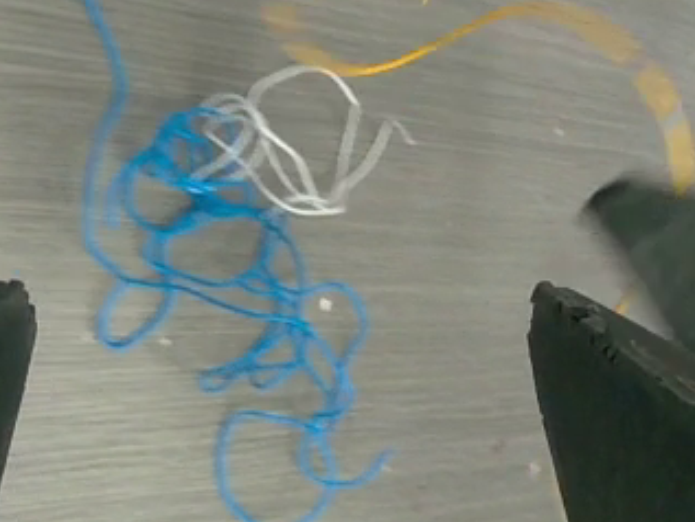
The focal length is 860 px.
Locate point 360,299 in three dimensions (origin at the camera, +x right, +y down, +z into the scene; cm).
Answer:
(0.6, 1.8, 41.6)

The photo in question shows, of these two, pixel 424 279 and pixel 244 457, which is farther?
pixel 424 279

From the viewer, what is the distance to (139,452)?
0.362 metres

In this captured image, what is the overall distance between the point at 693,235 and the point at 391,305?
0.817 ft

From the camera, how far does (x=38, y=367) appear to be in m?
0.330

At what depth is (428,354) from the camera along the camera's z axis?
448mm

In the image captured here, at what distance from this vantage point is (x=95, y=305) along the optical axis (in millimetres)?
340

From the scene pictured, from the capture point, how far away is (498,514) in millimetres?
498

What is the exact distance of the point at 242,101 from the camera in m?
0.363

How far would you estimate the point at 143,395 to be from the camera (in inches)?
14.12

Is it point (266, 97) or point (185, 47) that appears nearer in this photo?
point (185, 47)

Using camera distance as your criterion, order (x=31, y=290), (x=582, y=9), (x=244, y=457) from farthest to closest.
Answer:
(x=582, y=9), (x=244, y=457), (x=31, y=290)

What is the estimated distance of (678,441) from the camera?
0.098 m

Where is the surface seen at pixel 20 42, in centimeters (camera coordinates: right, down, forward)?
(-12.1, -8.0, 30.6)

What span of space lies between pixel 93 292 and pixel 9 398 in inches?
8.10

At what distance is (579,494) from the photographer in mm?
130

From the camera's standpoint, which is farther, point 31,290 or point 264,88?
point 264,88

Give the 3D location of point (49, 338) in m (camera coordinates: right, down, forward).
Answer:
(-0.116, 0.030, 0.331)

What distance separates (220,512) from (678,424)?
321 millimetres

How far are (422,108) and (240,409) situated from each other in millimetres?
167

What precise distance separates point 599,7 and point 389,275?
0.201 metres

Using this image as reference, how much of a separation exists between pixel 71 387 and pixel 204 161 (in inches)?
4.17

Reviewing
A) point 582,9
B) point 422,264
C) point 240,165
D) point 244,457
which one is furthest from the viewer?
point 582,9
